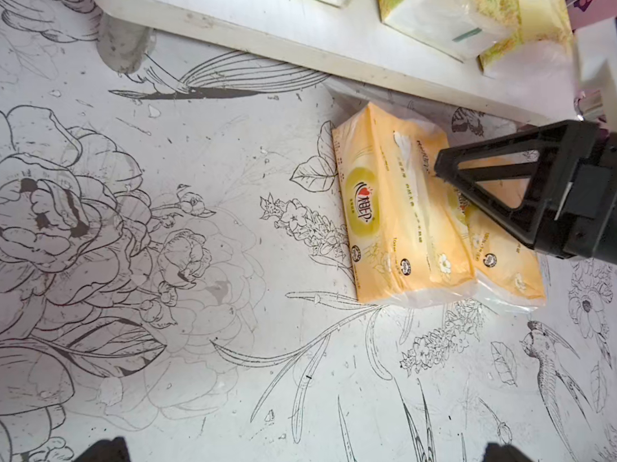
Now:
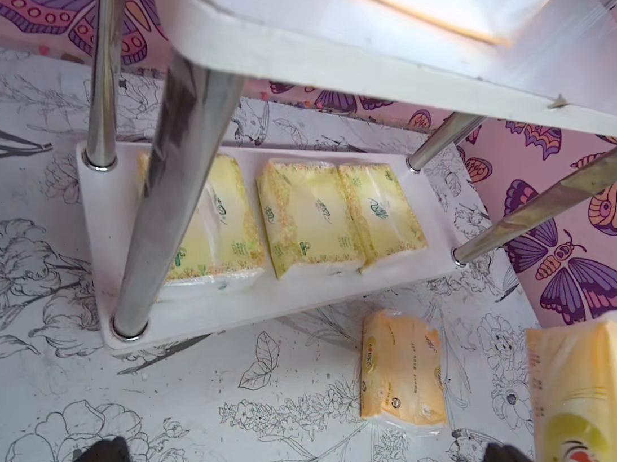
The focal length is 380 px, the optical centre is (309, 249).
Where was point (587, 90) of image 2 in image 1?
out of view
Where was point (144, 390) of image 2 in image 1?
[151, 132]
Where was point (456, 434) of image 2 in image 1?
[531, 325]
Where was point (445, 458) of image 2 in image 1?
[518, 349]
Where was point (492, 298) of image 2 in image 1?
hidden
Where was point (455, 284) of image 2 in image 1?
hidden
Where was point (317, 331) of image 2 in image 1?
hidden
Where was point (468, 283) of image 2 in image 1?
hidden
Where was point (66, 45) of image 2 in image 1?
out of view
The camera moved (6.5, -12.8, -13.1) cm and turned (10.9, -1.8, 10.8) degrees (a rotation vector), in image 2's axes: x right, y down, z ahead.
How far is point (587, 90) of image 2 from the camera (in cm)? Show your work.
Same point in image 1: out of view, so can't triangulate
Estimated depth ≈ 22.2 cm
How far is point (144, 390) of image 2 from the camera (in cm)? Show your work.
Same point in image 1: (151, 132)
Lens distortion: small, but non-square pixels can throw off triangulation
Estimated depth ≈ 35.8 cm
